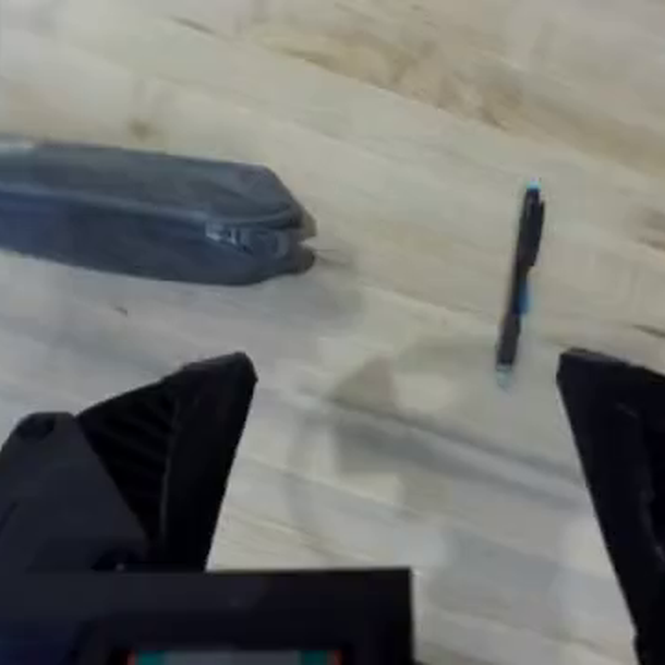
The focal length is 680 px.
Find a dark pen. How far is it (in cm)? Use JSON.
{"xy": [521, 279], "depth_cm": 48.5}
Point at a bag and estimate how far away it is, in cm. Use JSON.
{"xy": [108, 207], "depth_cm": 38.4}
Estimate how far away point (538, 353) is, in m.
0.487
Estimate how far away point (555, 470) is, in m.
0.486
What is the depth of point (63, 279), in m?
0.474
